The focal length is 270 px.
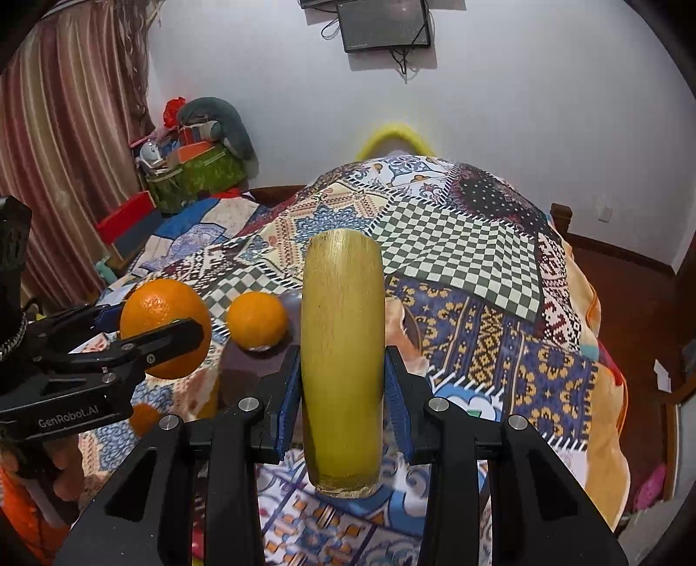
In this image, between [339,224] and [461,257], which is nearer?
[461,257]

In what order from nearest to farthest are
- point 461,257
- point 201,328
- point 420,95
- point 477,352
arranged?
point 201,328 < point 477,352 < point 461,257 < point 420,95

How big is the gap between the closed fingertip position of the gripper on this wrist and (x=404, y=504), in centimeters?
11.9

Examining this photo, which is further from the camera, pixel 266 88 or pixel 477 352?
pixel 266 88

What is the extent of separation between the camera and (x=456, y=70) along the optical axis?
81.3 centimetres

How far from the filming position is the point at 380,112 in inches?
43.49

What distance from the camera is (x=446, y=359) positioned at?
224 mm

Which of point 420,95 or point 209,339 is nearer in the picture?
point 209,339

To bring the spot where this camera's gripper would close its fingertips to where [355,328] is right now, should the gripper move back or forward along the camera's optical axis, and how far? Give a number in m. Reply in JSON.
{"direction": "back", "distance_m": 0.031}

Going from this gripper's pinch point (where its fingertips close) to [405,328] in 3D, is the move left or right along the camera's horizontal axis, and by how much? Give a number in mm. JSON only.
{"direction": "right", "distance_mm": 58}

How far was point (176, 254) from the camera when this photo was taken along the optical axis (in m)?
0.798

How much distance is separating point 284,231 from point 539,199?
4.425 ft

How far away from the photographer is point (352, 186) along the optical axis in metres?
0.478

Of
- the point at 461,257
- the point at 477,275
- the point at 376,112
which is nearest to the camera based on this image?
the point at 477,275

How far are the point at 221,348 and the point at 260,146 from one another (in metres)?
1.557

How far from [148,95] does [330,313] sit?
2.357 meters

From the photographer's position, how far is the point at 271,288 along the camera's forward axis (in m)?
0.347

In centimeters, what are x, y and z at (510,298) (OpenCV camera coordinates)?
(19.9, 1.1, 27.0)

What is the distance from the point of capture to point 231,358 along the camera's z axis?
0.829ft

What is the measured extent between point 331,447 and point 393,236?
1.131ft

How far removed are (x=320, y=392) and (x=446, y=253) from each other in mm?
304

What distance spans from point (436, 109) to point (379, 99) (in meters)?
0.277

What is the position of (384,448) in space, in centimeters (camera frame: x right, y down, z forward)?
(3.3, 11.9, 17.4)

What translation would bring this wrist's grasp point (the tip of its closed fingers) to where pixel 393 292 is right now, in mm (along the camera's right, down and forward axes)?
(59, -32, 175)

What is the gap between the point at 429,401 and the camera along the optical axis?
7.8 centimetres

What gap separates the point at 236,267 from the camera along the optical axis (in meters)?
0.381

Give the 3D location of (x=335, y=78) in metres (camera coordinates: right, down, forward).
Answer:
(-0.025, -1.039, 1.033)
